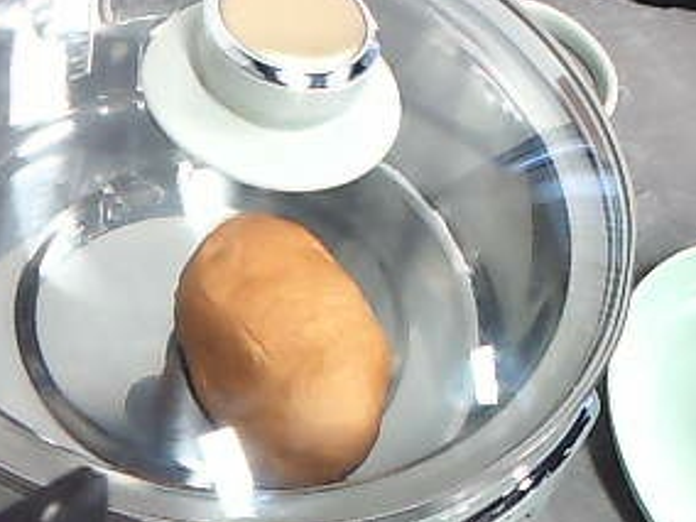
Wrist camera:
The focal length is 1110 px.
Find a potato. Give the pixel, then the depth in cm.
column 280, row 346, 34.6 cm
At which pixel can you see the can, and how far away, in cm?
I can't spot any can.
Of the spot at column 319, row 447 and the spot at column 584, row 18, which sits deeper in the scene?
the spot at column 584, row 18
Along the viewing direction, how far away is the spot at column 160, row 430?
39.3 cm
